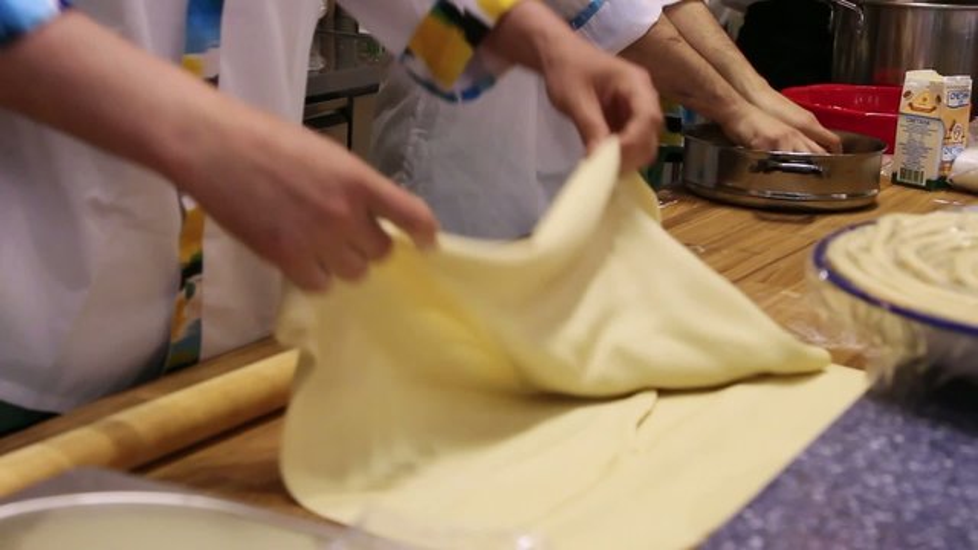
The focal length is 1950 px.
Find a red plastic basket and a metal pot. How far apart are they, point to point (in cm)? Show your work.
Red plastic basket: at (853, 107), depth ≈ 294.7 cm
Metal pot: at (783, 173), depth ≈ 245.0 cm
Difference in the image plane ≈ 22.0 cm
Depth difference = 294.7 − 245.0 = 49.7 cm
Distance = √(difference in the image plane² + depth difference²) = √(22.0² + 49.7²) = 54.4 cm
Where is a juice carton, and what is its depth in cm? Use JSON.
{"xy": [931, 127], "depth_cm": 263.0}
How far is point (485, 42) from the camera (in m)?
1.986
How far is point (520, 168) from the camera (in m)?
2.514
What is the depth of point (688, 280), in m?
1.848
